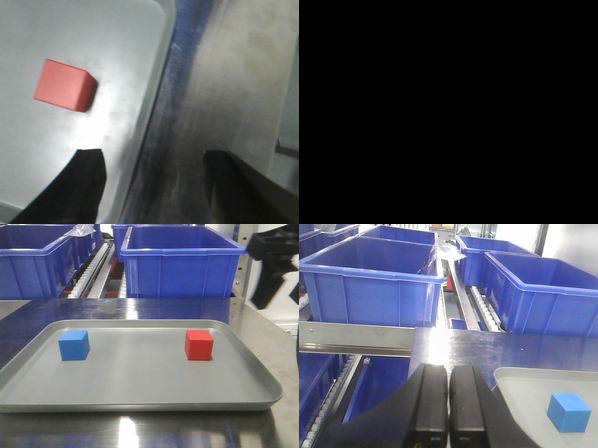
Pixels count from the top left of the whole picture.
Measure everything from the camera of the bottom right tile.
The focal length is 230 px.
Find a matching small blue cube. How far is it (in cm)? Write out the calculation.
Position in the image: (568, 411)
Edge pixels: (569, 393), (569, 432)
Size in the image = 432 - 393 = 39 px
True size ≈ 5.1 cm
Distance from the camera = focal length × true size / size in the image = 230 × 5.1 / 39 = 30.1 cm
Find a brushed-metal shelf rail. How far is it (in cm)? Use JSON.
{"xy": [355, 341], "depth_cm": 65.2}
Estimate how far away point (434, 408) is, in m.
0.08
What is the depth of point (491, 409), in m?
0.08
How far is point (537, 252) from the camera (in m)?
1.15
